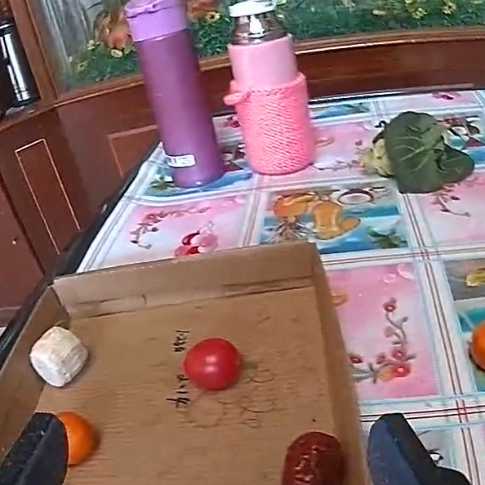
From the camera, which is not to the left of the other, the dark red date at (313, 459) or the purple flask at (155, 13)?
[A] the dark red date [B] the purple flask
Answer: [A] the dark red date
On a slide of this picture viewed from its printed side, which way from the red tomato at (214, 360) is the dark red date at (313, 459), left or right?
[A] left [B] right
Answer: [B] right
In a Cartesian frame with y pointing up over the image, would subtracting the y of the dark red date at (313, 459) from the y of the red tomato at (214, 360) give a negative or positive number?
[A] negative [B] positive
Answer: [B] positive
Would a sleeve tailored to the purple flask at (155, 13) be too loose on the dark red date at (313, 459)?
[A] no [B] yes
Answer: [B] yes
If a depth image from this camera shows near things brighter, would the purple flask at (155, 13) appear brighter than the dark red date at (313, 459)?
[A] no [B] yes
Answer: [A] no
